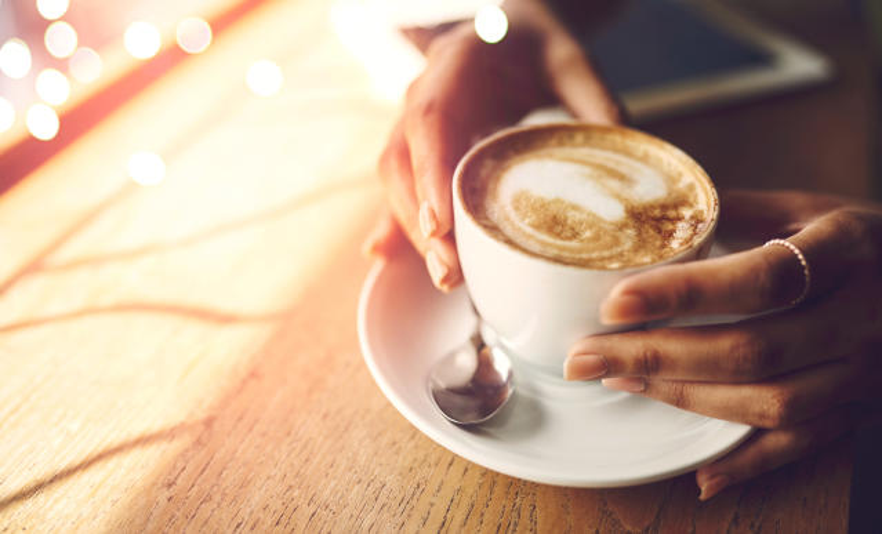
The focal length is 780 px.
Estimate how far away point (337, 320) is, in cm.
31.6
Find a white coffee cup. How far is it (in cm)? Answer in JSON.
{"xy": [541, 283], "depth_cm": 25.8}
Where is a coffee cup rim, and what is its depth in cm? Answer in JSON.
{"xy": [595, 127], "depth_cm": 32.8}
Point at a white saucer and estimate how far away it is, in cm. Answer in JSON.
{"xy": [536, 407], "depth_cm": 27.5}
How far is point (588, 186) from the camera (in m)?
0.30
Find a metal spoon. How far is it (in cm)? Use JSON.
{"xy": [471, 381], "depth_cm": 27.7}
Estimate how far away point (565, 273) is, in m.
0.25
